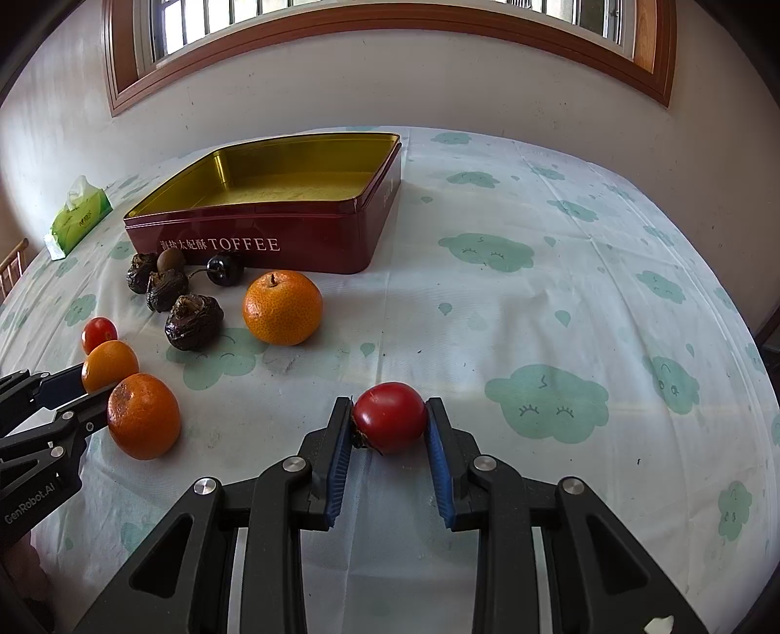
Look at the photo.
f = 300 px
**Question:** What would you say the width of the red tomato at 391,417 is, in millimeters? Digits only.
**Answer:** 27

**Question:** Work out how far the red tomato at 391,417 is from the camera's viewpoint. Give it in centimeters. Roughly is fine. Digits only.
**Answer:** 10

